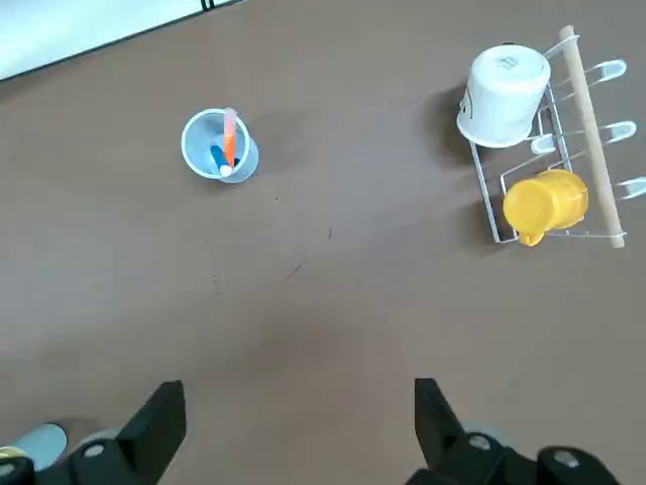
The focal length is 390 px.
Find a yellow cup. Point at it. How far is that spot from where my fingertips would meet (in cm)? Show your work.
Where the fingertips would meet: pixel (302, 381), depth ~ 15.6 cm
Yellow cup: pixel (550, 201), depth ~ 43.4 cm
Forward = object depth - fingertip depth = 43.4 - 15.6 = 27.8 cm
Right of the fingertips ~ 26.1 cm
Down from the fingertips ~ -10.2 cm
Distance = sqrt(forward**2 + right**2 + down**2) = sqrt(27.8**2 + 26.1**2 + (-10.2)**2) = 39.5 cm
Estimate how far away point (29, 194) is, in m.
0.617
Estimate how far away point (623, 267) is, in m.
0.594
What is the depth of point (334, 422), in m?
0.629
